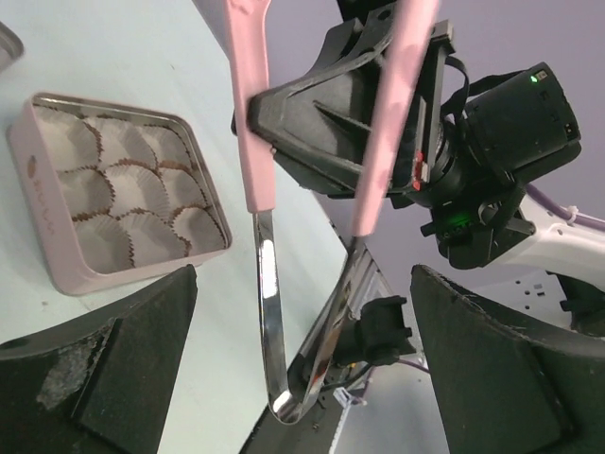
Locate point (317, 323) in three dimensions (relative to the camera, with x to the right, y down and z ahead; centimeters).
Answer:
(1.9, 15.4, 61.1)

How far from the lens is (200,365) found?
41.2cm

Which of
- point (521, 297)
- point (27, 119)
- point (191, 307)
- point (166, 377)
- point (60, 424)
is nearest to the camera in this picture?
point (60, 424)

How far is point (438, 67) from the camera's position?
20.1 cm

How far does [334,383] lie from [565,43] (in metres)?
0.639

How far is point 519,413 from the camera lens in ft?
0.240

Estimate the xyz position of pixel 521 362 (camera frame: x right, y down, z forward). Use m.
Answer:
(0.043, 0.026, 0.072)

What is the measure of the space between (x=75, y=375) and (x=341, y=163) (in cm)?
12.5

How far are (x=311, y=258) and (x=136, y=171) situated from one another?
35.2 cm

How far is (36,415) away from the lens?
0.064 meters

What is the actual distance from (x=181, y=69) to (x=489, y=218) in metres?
0.527

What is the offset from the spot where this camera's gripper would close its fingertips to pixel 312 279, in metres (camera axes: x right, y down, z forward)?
(0.014, 0.070, 0.503)

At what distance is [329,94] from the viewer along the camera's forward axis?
167 mm

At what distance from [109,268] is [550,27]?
2.306 feet

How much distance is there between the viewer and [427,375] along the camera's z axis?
0.865m

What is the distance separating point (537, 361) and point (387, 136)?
0.073m

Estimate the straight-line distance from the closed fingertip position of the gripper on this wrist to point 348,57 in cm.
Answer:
11.2

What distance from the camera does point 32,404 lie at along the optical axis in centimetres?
6.2

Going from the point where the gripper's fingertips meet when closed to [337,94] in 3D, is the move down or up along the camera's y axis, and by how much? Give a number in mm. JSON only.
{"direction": "up", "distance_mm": 80}

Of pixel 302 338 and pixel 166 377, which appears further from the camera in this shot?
pixel 302 338

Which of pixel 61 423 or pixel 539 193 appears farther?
pixel 539 193

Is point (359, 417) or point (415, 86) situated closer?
point (415, 86)

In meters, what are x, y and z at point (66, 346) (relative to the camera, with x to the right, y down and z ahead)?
(-0.048, 0.023, 0.073)

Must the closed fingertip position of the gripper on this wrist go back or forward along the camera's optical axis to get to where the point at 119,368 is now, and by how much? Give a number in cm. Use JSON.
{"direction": "back", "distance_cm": 5.9}

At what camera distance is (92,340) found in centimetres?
8.0

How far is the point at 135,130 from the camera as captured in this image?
17.14 inches

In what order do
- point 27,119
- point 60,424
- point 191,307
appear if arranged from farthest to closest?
point 27,119 → point 191,307 → point 60,424
